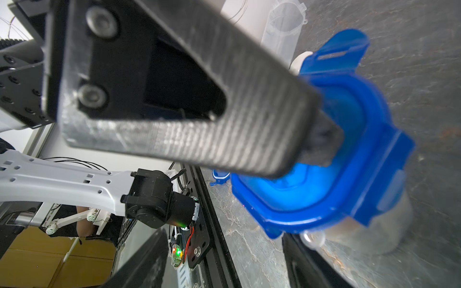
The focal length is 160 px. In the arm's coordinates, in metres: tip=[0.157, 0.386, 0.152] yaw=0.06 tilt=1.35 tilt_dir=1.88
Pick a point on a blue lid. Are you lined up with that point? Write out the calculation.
Blue lid: pixel (295, 206)
Going straight down, the gripper lands at: (329, 268)
Offset right in the picture ≈ 0.046 m (measured parallel to the ground, though from here the point appears left of the landing spot)
Offset up in the picture ≈ 0.001 m
Picture right, in the arm's axes = (cos(yaw), sin(yaw)) = (cos(0.06), sin(0.06)) = (0.998, 0.060)
Picture up, in the arm's axes = (-sin(yaw), cos(yaw)) = (-0.060, 0.998)
Move = offset right × picture right + offset up × picture up = 0.046 × (0.998, 0.060) + 0.001 × (-0.060, 0.998) = (0.046, 0.004) m
Goal = tip + move = (0.157, 0.386) + (0.046, 0.004) = (0.203, 0.390) m
Length of the move = √(0.046² + 0.004²) = 0.046 m
Lined up (within 0.02 m)? 0.046 ≥ 0.02, so no
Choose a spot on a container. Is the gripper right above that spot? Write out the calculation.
Container: pixel (287, 20)
Going straight down, the gripper lands at: (329, 268)
Offset right in the picture ≈ 0.108 m (measured parallel to the ground, though from here the point appears left of the landing spot)
Offset up in the picture ≈ 0.404 m
Picture right, in the arm's axes = (cos(yaw), sin(yaw)) = (cos(0.06), sin(0.06)) = (0.998, 0.060)
Picture up, in the arm's axes = (-sin(yaw), cos(yaw)) = (-0.060, 0.998)
Move = offset right × picture right + offset up × picture up = 0.108 × (0.998, 0.060) + 0.404 × (-0.060, 0.998) = (0.084, 0.410) m
Goal = tip + move = (0.157, 0.386) + (0.084, 0.410) = (0.241, 0.796) m
Length of the move = √(0.084² + 0.410²) = 0.419 m
Lined up (within 0.02 m)? 0.419 ≥ 0.02, so no
